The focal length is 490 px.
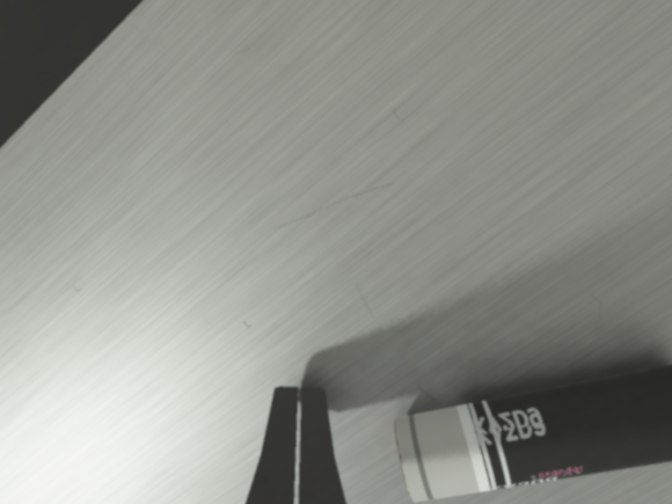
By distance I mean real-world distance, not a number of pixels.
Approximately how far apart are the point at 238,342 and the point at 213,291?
11 mm

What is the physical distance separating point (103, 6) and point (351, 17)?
0.167ft

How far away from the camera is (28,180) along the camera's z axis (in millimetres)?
100

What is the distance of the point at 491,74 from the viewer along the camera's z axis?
0.286 ft

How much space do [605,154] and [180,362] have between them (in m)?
0.09

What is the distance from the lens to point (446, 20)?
0.09m

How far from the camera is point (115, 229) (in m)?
0.10

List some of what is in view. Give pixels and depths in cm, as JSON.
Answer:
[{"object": "battery", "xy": [564, 431], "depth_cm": 7.8}]

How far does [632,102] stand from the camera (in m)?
0.09

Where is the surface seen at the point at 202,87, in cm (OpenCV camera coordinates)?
(-2.6, -3.2, 9.3)

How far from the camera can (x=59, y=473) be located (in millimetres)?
105

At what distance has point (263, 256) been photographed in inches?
3.74

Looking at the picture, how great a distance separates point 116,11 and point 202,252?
0.05 m

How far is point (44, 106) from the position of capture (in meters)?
0.10

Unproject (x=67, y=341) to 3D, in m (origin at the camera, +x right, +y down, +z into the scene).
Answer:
(-0.058, 0.019, 0.102)
